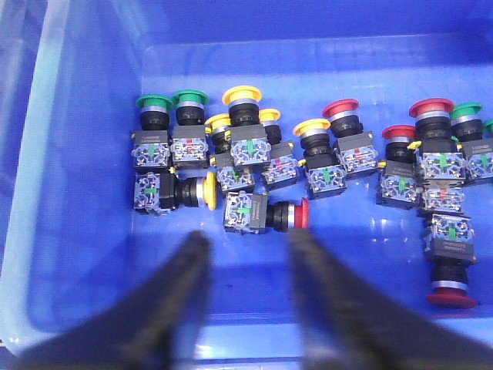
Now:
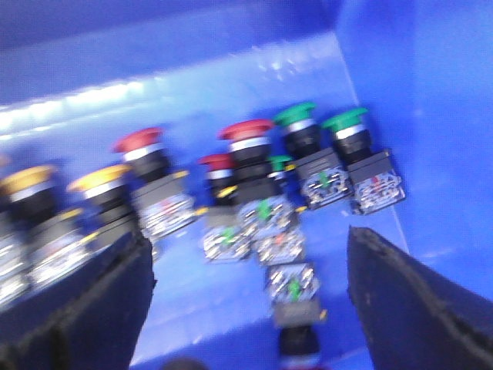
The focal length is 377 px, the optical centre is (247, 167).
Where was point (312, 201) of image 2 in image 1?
[474, 174]
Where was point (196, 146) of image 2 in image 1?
[377, 123]
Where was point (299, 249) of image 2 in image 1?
[459, 206]
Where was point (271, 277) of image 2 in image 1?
[433, 221]
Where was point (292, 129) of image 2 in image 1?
[460, 120]
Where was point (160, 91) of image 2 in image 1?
[355, 83]
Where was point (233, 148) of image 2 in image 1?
[422, 116]
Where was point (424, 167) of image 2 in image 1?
out of view
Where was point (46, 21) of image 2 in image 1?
[295, 23]
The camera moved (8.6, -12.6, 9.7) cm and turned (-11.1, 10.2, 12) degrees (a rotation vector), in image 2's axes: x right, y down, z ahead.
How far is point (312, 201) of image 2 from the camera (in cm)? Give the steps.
Match in image 1: (474, 174)
Lens distortion: small
With the camera's turn undone = (474, 174) rotated by (11.1, -10.2, -12) degrees = (385, 65)
Disparity in y = 65 - 201 = -136 px
Pixels from centre = 65 - 167 = -102 px
Depth = (focal length * move down - pixels from centre * move ahead) / disparity = (377 * (-12.6) - (-102) * 9.7) / (-136) = (-4750.2 - (-989.4)) / (-136) = -3760.8 / (-136) = 27.7 cm
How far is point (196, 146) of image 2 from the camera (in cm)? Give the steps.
Match in image 1: (377, 123)
Lens distortion: small
With the camera's turn undone = (377, 123) rotated by (11.1, -10.2, -12) degrees = (291, 30)
Disparity in y = 30 - 146 = -116 px
Pixels from centre = 30 - 167 = -137 px
Depth = (focal length * move down - pixels from centre * move ahead) / disparity = (377 * (-12.6) - (-137) * 9.7) / (-116) = (-4750.2 - (-1328.9)) / (-116) = -3421.3 / (-116) = 29.5 cm
